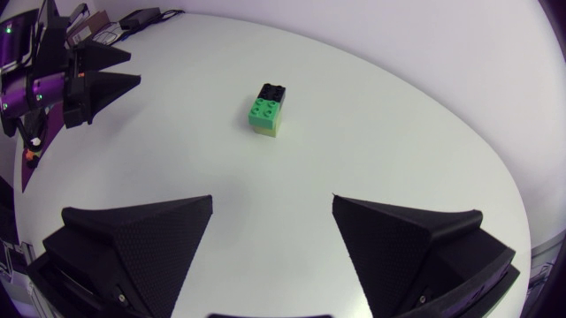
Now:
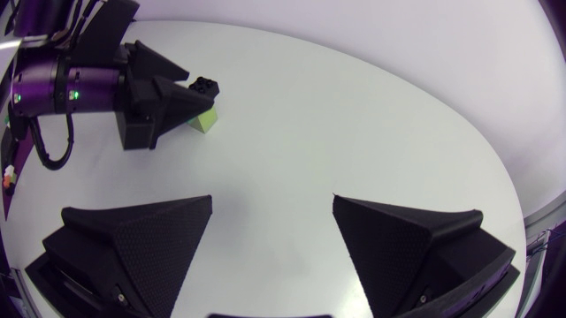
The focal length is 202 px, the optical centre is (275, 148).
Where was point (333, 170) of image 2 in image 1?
[388, 185]
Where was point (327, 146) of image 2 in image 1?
[383, 162]
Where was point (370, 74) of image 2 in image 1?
[418, 99]
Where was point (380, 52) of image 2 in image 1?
[427, 79]
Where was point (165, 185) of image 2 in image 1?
[233, 183]
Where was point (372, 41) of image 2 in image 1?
[421, 67]
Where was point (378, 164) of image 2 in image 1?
[421, 183]
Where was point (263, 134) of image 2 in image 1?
[330, 145]
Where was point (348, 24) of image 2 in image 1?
[402, 49]
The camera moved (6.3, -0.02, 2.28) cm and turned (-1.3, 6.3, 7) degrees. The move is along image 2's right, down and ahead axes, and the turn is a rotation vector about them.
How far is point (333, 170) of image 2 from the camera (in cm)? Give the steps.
In image 1: (388, 185)
Lens distortion: too large to triangulate
Estimated depth ≈ 24.8 cm
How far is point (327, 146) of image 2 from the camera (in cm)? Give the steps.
In image 1: (383, 162)
Lens distortion: too large to triangulate
Estimated depth ≈ 26.7 cm
